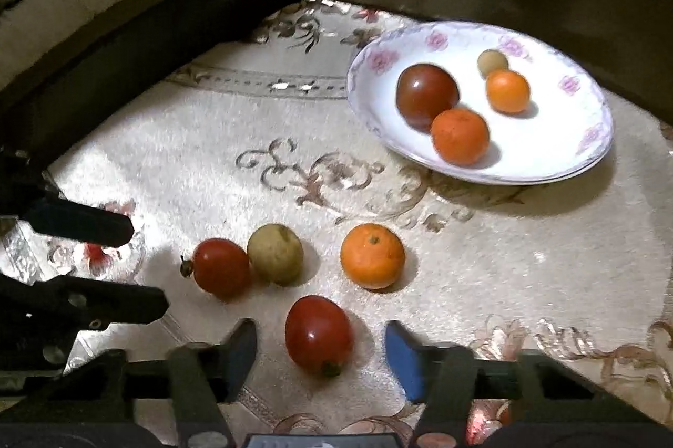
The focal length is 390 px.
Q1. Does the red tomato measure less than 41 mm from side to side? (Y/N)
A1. Y

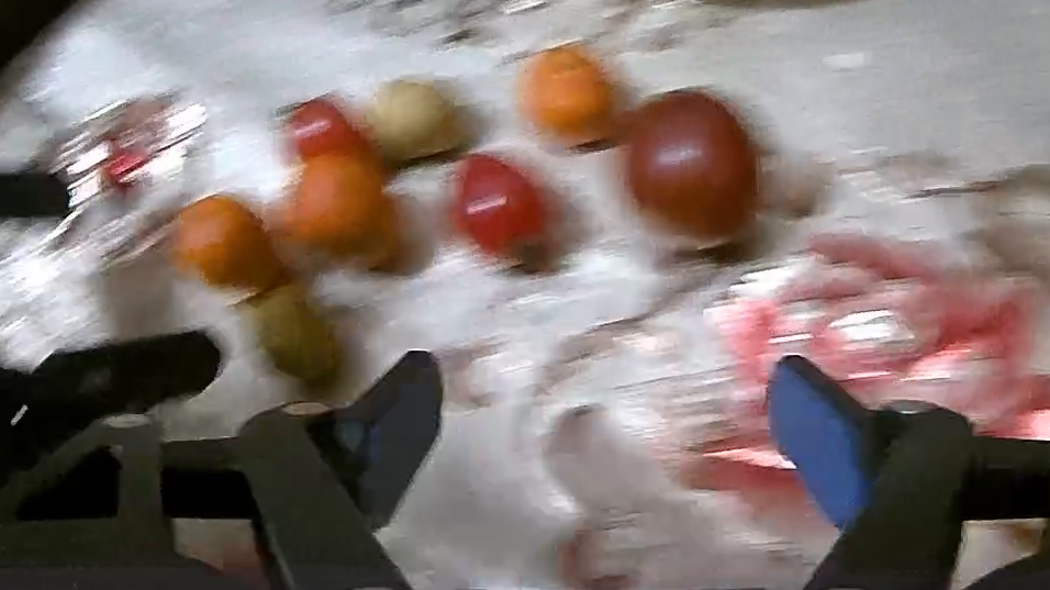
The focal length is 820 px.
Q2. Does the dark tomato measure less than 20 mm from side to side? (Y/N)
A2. N

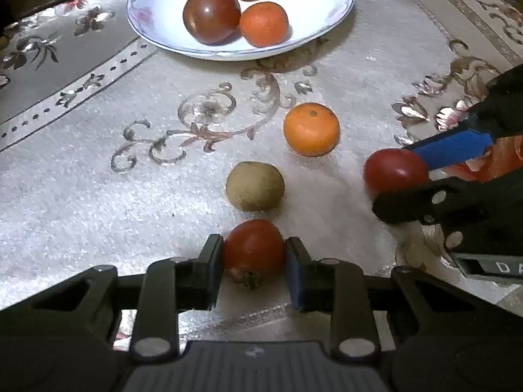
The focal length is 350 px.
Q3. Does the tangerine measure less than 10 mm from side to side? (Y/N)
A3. N

